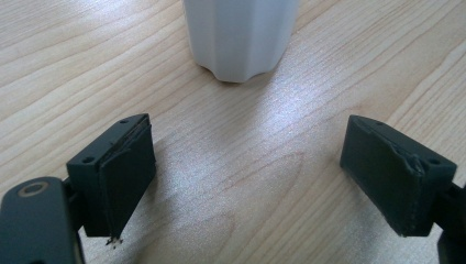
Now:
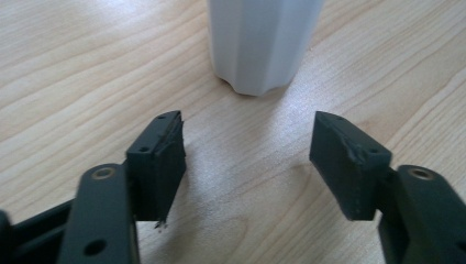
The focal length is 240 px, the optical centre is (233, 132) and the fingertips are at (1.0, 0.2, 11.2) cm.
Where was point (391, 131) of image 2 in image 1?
[386, 114]
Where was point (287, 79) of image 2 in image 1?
[272, 65]
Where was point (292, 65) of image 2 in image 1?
[275, 53]
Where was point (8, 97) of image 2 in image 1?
out of view
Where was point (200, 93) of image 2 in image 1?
[179, 83]
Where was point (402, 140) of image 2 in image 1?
[398, 123]
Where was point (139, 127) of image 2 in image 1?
[113, 121]
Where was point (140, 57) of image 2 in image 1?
[114, 48]
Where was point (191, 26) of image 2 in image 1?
[169, 13]
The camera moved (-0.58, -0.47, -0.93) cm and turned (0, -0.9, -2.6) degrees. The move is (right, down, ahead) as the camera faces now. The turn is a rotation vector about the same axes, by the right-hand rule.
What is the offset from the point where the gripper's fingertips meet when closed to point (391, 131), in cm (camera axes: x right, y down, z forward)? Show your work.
Match in image 1: (386, 114)
Lens distortion: small
Corrected for the turn = (386, 114) rotated by (0, 0.9, 2.6) degrees = (392, 121)
Disparity in y = 121 - 131 = -10 px
Pixels from centre = 121 - 132 = -11 px
Depth = (focal length * move down - pixels from centre * move ahead) / disparity = (240 * (-0.47) - (-11) * (-0.93)) / (-10) = (-112.8 - 10.23) / (-10) = -123.03 / (-10) = 12.3 cm
Right of the camera = (x - centre x) * depth / focal length = (391 - 233) * 12.3 / 240 = 8.1 cm
Down from the camera = (y - centre y) * depth / focal length = (131 - 132) * 12.3 / 240 = -0.1 cm
From the fingertips = (right, down, depth) - fingertips = (8.1, -0.1, 12.3) - (1.0, 0.2, 11.2) = (7.1, -0.3, 1.1) cm
Between the fingers? no
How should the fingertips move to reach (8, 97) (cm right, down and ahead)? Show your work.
Match in image 1: out of view, so can't triangulate
Estimated depth ≈ 12.4 cm
Right of the camera ≈ -11.8 cm
Down from the camera ≈ -1.8 cm
From the fingertips = (right, down, depth) - fingertips = (-11.8, -1.8, 12.4) - (1.0, 0.2, 11.2) = (-12.8, -2.0, 1.2) cm
Between the fingers? no
